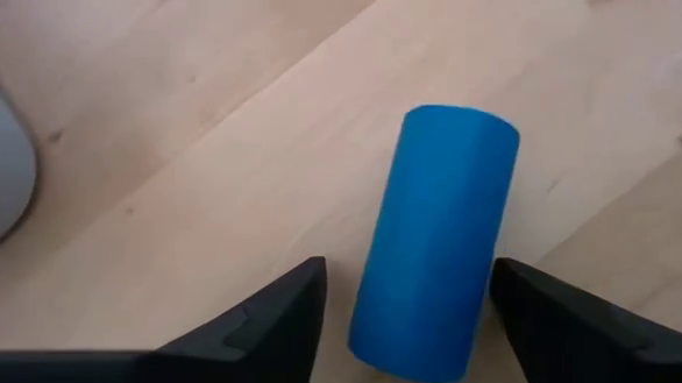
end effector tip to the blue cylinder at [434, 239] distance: 29 mm
